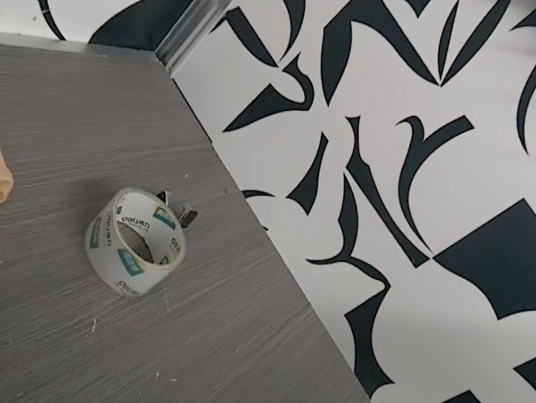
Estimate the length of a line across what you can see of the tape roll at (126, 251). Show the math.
Actual size: about 10.0 cm
Edge pixels: (99, 277), (169, 208)
Size in the image = sqrt((169 - 99)^2 + (277 - 208)^2) = 98 px
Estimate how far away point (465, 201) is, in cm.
67.9
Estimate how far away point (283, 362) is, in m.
0.623
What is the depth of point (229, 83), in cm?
82.4
